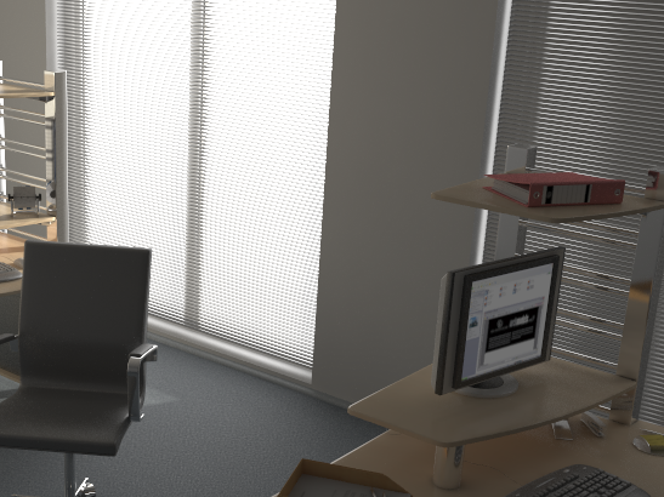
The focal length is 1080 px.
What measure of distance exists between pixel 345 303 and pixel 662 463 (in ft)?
7.09

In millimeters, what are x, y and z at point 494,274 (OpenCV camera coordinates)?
(468, 77, 3156)

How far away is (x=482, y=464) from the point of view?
3184mm

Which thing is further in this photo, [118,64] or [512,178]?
[118,64]

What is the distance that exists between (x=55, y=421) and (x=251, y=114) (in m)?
2.22

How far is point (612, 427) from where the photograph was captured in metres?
3.52

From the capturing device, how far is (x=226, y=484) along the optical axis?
445 cm

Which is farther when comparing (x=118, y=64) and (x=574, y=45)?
(x=118, y=64)

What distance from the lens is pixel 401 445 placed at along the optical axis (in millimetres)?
3271

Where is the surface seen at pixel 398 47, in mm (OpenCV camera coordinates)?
(287, -875, 4775)

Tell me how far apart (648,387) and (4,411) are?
2554mm

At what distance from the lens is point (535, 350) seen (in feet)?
11.2

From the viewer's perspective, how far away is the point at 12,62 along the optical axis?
6.31 m

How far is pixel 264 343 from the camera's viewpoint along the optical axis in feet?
18.6

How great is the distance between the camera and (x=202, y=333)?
6003mm

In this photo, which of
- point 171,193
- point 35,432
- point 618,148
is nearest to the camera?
point 35,432

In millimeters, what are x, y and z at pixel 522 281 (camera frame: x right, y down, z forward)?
(566, 101, 3264)

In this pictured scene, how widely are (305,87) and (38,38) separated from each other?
1869 mm

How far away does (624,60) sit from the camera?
428 centimetres

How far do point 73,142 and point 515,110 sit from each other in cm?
280

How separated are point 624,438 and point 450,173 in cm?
164

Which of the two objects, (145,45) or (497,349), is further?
(145,45)

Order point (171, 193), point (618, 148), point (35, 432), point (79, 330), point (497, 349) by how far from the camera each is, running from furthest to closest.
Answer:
1. point (171, 193)
2. point (618, 148)
3. point (79, 330)
4. point (35, 432)
5. point (497, 349)
